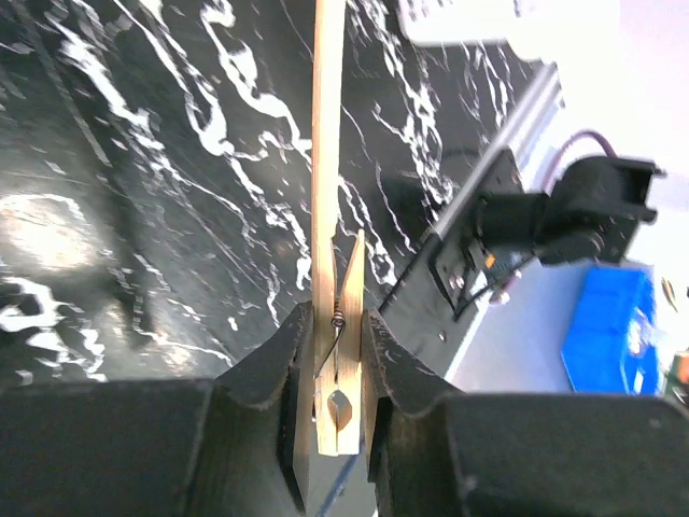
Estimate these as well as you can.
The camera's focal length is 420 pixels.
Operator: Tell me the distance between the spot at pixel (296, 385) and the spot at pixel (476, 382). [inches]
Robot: ~16.8 in.
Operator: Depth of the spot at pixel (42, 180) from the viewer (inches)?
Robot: ~7.1 in.
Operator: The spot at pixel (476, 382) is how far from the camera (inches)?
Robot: ~18.3 in.
